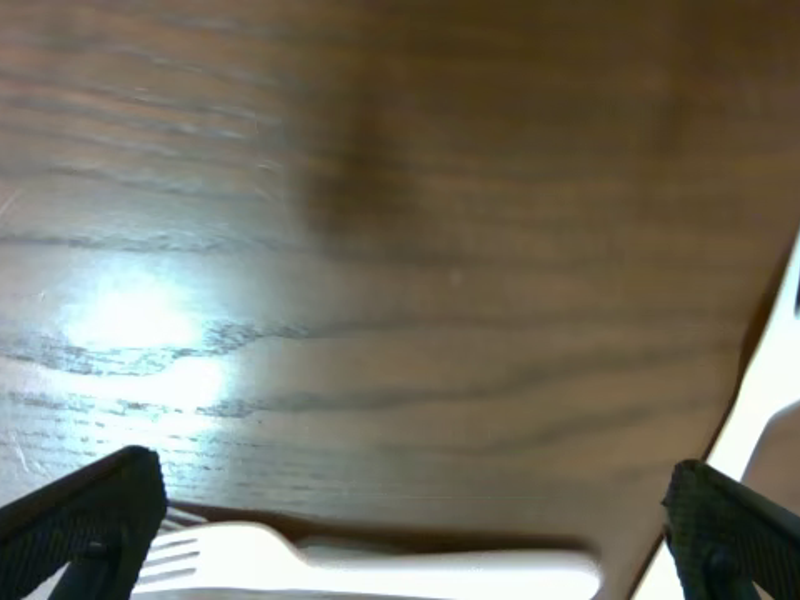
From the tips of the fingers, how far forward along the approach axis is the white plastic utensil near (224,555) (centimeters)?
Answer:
Roughly 5.6 cm.
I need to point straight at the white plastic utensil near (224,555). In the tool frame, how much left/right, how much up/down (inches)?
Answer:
It's 2.5 in left and 3.3 in down in the gripper's frame.
